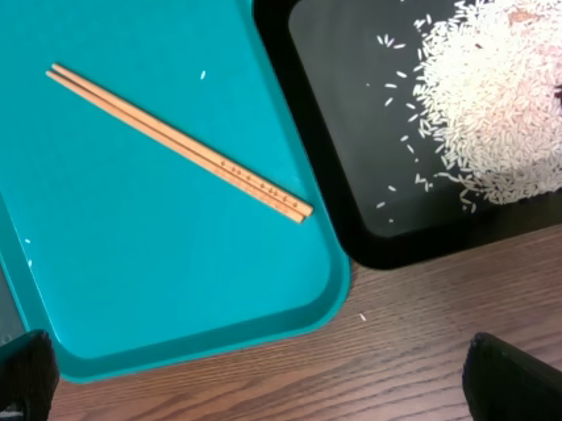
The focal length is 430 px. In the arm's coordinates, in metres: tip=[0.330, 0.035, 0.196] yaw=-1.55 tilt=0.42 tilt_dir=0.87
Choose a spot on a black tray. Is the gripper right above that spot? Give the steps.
Black tray: pixel (321, 26)
Going straight down, the gripper lands at: (357, 206)
Error right in the image: about -0.027 m
Error up in the image: about 0.115 m
Image right, in the arm's axes = (cos(yaw), sin(yaw)) = (cos(-1.55), sin(-1.55)) = (0.021, -1.000)
Image up, in the arm's axes = (-sin(yaw), cos(yaw)) = (1.000, 0.021)
Move = error right * image right + error up * image up = -0.027 * (0.021, -1.000) + 0.115 * (1.000, 0.021) = (0.114, 0.029) m
Target = tip + move = (0.330, 0.035) + (0.114, 0.029) = (0.444, 0.064) m
Distance to move = sqrt(0.114^2 + 0.029^2) = 0.118 m
Lined up (within 0.02 m)? 0.118 >= 0.02, so no
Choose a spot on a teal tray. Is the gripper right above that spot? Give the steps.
Teal tray: pixel (163, 272)
Going straight down, the gripper lands at: (357, 206)
Error right in the image: about -0.150 m
Error up in the image: about -0.064 m
Image right, in the arm's axes = (cos(yaw), sin(yaw)) = (cos(-1.55), sin(-1.55)) = (0.021, -1.000)
Image up, in the arm's axes = (-sin(yaw), cos(yaw)) = (1.000, 0.021)
Move = error right * image right + error up * image up = -0.150 * (0.021, -1.000) + (-0.064) * (1.000, 0.021) = (-0.067, 0.149) m
Target = tip + move = (0.330, 0.035) + (-0.067, 0.149) = (0.263, 0.184) m
Distance to move = sqrt((-0.067)^2 + 0.149^2) = 0.163 m
Lined up (within 0.02 m)? 0.163 >= 0.02, so no
